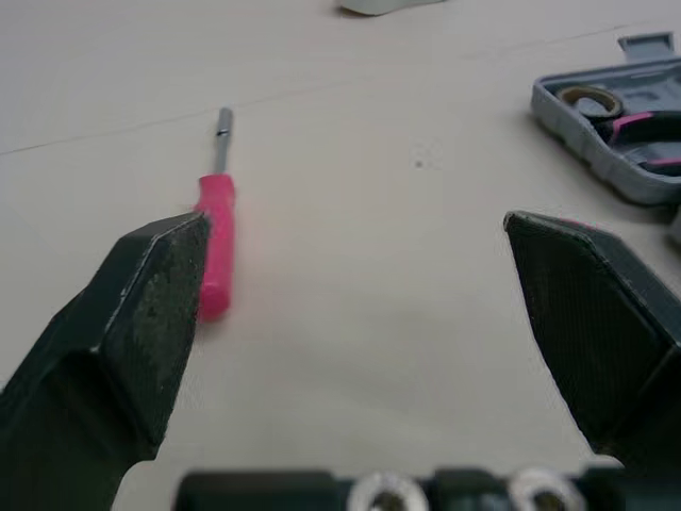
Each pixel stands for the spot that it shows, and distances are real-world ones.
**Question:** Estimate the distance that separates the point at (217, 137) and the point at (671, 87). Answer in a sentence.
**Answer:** Going straight from the point at (217, 137) to the point at (671, 87) covers 32.5 cm.

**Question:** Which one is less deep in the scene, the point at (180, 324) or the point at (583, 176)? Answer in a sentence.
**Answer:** Of the point at (180, 324) and the point at (583, 176), the shallower in depth is the point at (180, 324).

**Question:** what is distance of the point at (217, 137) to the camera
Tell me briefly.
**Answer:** The point at (217, 137) is at a depth of 28.7 cm.

